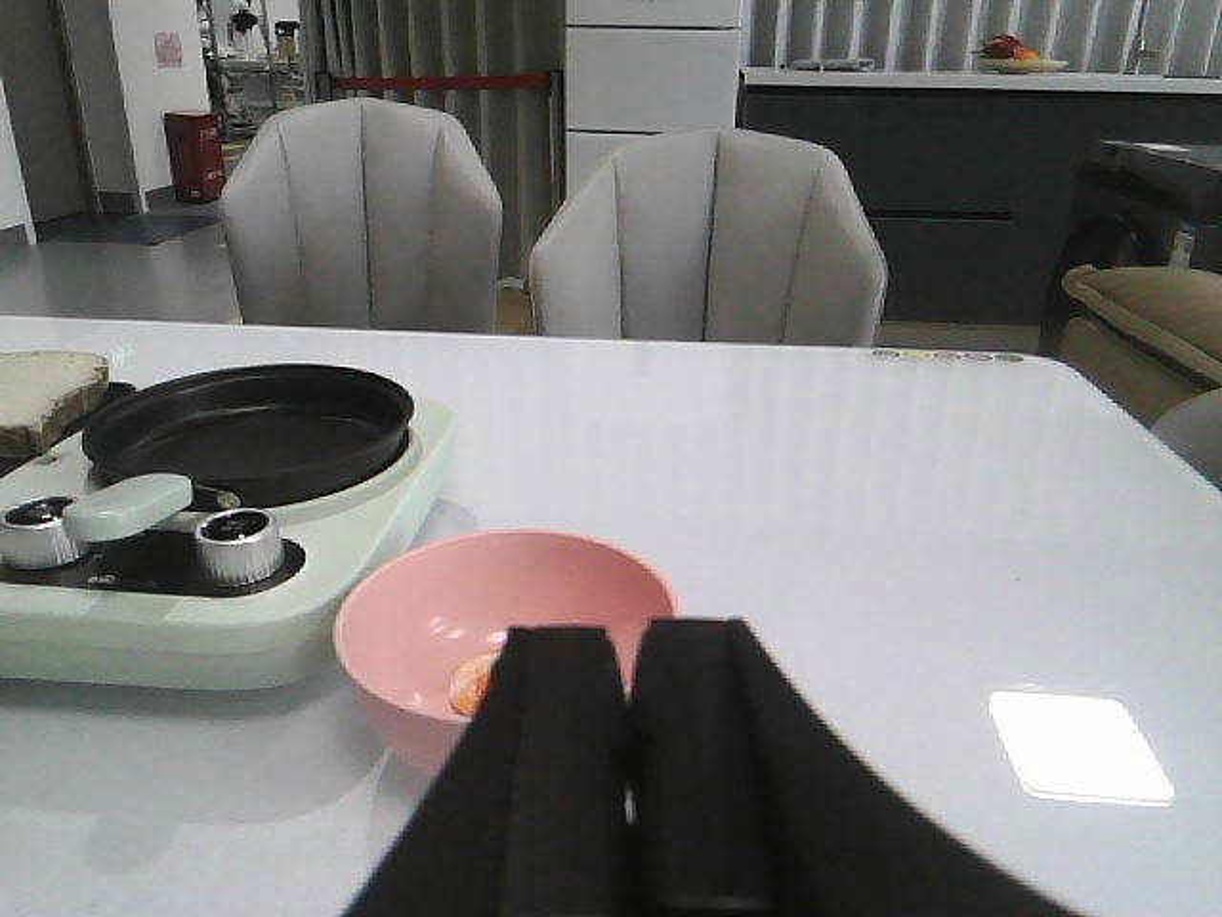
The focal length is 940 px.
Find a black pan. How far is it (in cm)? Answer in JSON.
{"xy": [281, 434], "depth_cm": 53.8}
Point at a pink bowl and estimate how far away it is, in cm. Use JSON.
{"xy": [443, 602], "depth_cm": 40.9}
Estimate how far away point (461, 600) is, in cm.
41.3
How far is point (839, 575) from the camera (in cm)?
51.4
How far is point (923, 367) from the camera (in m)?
0.85
